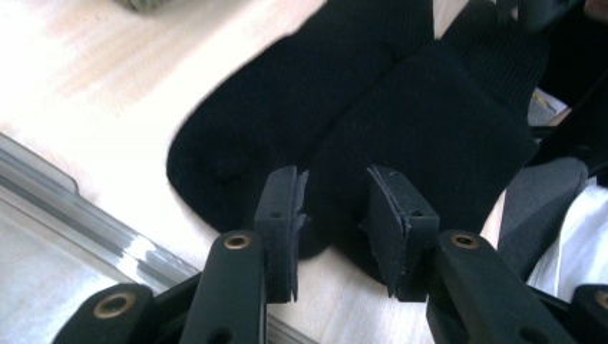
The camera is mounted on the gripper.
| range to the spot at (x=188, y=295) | 6 cm. |
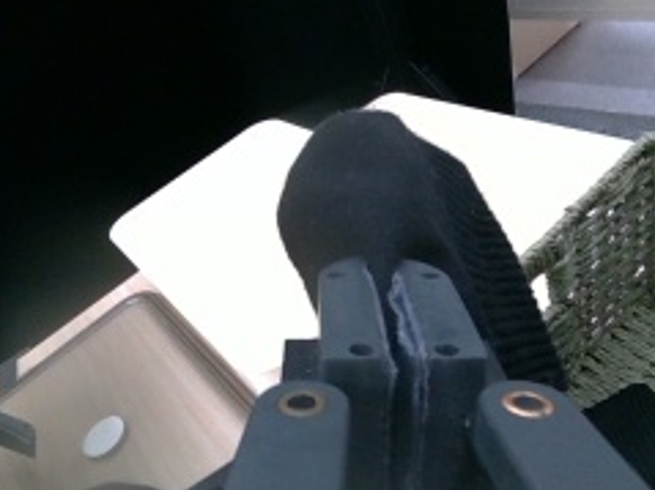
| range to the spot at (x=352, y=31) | 159 cm. |
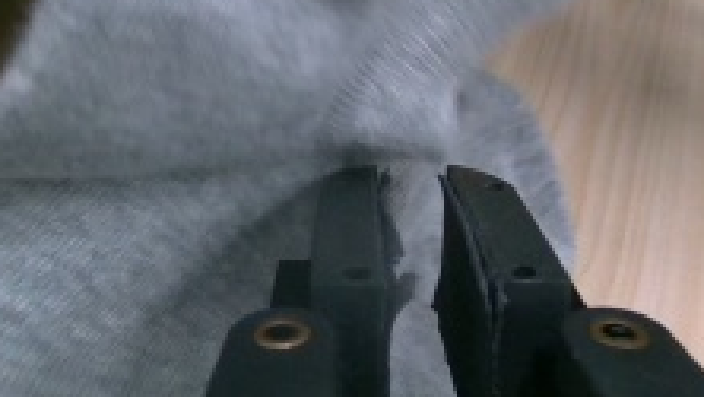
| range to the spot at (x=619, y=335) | 7 cm. |
